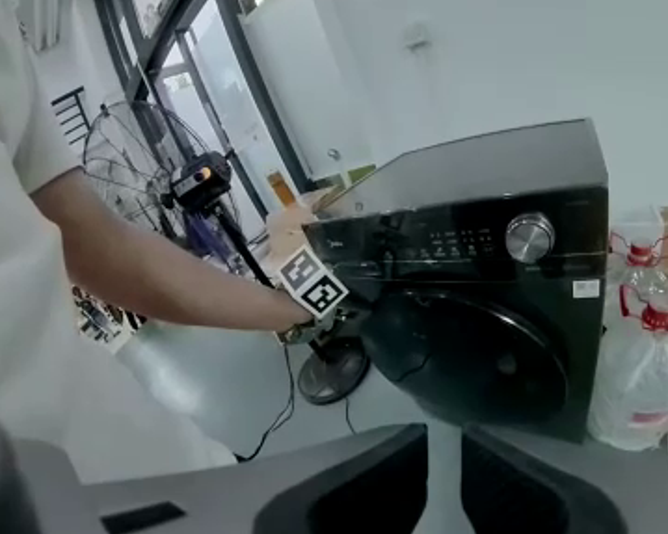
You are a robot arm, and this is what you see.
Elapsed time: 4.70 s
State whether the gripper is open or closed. Slightly open
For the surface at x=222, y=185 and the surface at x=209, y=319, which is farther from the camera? the surface at x=222, y=185
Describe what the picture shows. A person's arm with a black-and-white square marker at the wrist reaches toward a dark front-loading washing machine, with a fan behind the arm and clear plastic bottles with red caps on the right.
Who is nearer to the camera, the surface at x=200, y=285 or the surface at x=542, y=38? the surface at x=200, y=285
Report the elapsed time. The elapsed time is 4.70 s.
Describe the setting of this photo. It is an indoor room with white walls, a pale floor and dark-framed glass doors or windows.
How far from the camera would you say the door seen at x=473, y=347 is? 44.7 centimetres
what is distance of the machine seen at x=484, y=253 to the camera 36.0 centimetres
